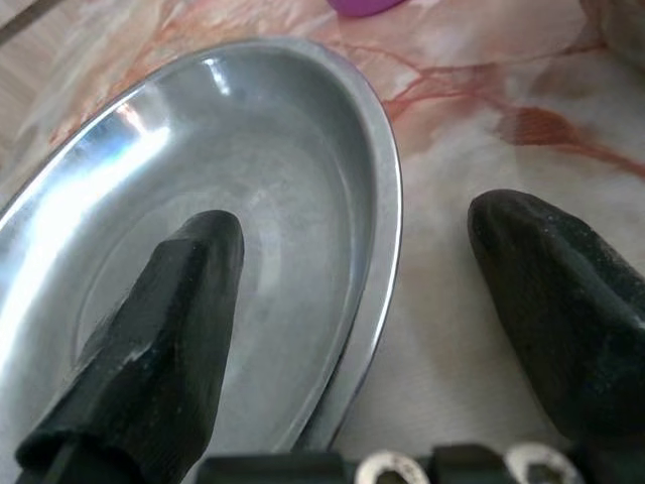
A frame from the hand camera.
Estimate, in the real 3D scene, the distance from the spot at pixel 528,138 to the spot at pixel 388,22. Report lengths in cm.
roughly 10cm
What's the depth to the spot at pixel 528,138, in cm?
roughly 11cm
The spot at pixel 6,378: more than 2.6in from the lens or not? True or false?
true
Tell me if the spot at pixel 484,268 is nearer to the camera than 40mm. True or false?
false
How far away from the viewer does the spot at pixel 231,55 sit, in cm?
roughly 16cm
